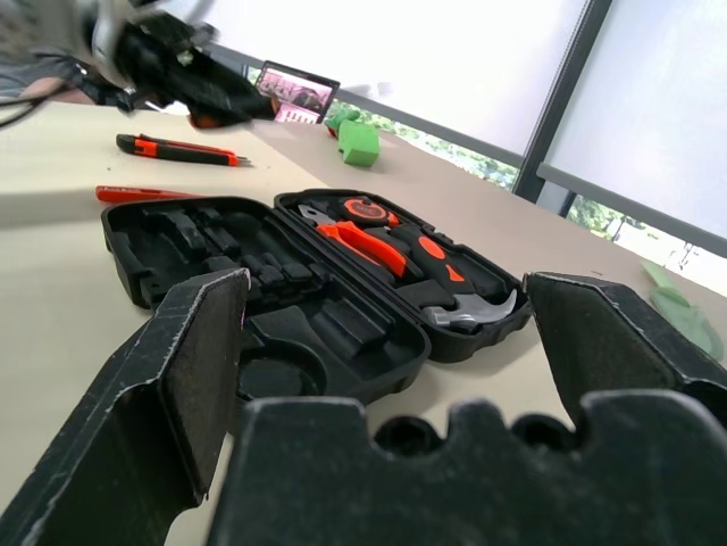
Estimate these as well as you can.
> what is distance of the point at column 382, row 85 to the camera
approx. 113.2 cm
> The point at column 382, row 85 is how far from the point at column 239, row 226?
approx. 87.0 cm
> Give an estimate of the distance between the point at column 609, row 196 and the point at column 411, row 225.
approx. 57.9 cm
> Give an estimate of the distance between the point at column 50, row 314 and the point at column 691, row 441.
approx. 30.8 cm
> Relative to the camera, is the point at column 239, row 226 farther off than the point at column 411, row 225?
no
